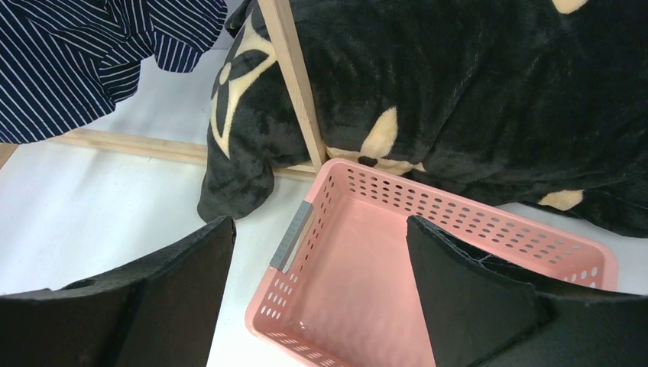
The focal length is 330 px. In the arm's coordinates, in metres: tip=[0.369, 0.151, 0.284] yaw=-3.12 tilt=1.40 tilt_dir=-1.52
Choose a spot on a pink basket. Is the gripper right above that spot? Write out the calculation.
Pink basket: pixel (334, 309)
Going straight down, the gripper lands at: (356, 312)
Error right in the picture ≈ -0.027 m
Error up in the picture ≈ 0.004 m
Picture right, in the arm's axes = (cos(yaw), sin(yaw)) = (cos(-3.12), sin(-3.12)) = (-1.000, -0.022)
Picture up, in the arm's axes = (-sin(yaw), cos(yaw)) = (0.022, -1.000)
Move = error right * picture right + error up * picture up = -0.027 * (-1.000, -0.022) + 0.004 * (0.022, -1.000) = (0.027, -0.003) m
Target = tip + move = (0.369, 0.151) + (0.027, -0.003) = (0.396, 0.148) m
Length of the move = sqrt(0.027^2 + (-0.003)^2) = 0.027 m
Lined up (within 0.02 m)? 0.027 >= 0.02, so no
